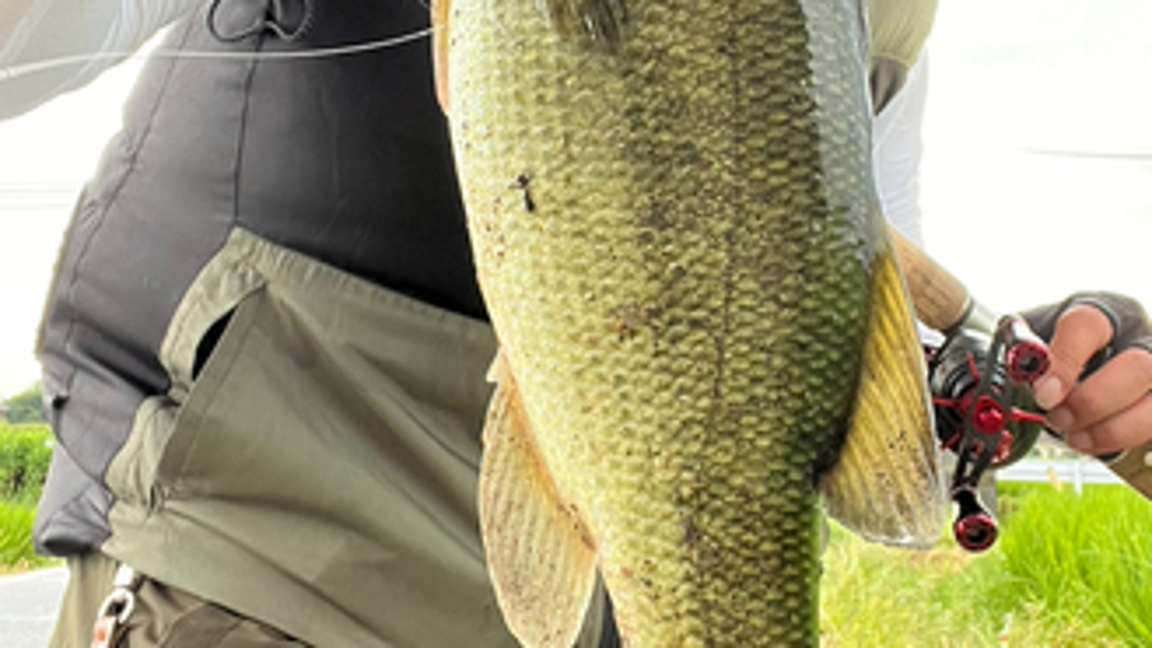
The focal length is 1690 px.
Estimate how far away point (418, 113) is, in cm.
58.3
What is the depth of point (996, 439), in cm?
54.5
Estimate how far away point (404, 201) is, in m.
0.58
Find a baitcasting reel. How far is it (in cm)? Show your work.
Pixel: (985, 415)
Opposite edges: (968, 548), (1006, 316)
Size in the image = sqrt((1006 - 968)^2 + (548 - 316)^2) = 235 px
Actual size ≈ 7.6 cm
Distance = focal length * actual size / size in the image = 1690 * 7.6 / 235 = 54.7 cm
